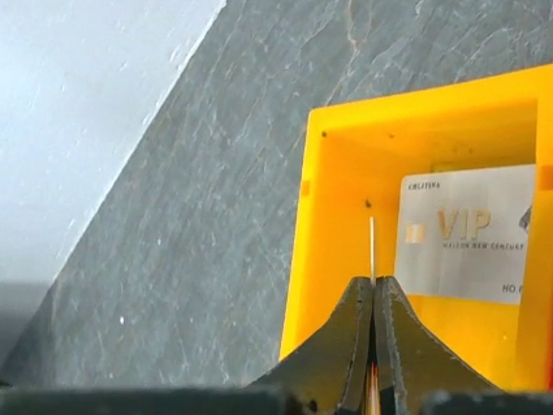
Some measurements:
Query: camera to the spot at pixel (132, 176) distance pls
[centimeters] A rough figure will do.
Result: 60
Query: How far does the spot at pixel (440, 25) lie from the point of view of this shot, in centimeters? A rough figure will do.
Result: 30
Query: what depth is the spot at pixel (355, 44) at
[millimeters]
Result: 351
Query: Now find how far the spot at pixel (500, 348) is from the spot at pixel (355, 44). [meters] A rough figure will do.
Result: 0.21
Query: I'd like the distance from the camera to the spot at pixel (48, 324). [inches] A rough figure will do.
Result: 29
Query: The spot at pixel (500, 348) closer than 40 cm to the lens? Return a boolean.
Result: true
